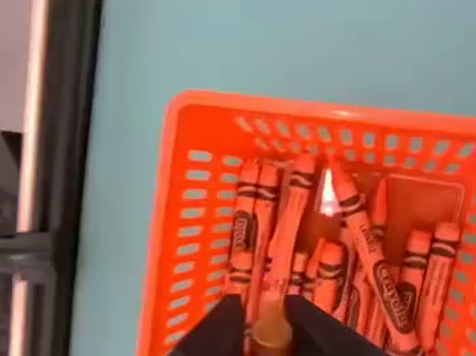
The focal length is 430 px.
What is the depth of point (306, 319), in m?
0.089
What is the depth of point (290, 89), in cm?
17.7
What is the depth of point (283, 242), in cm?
15.9
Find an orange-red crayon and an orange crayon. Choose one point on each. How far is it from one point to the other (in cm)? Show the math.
Orange-red crayon: at (442, 250), depth ≈ 14.2 cm
Orange crayon: at (327, 284), depth ≈ 15.7 cm
Gap in the image plane ≈ 3.7 cm
Depth gap = 15.7 − 14.2 = 1.5 cm
Distance = √(gap in the image plane² + depth gap²) = √(3.7² + 1.5²) = 4.0 cm
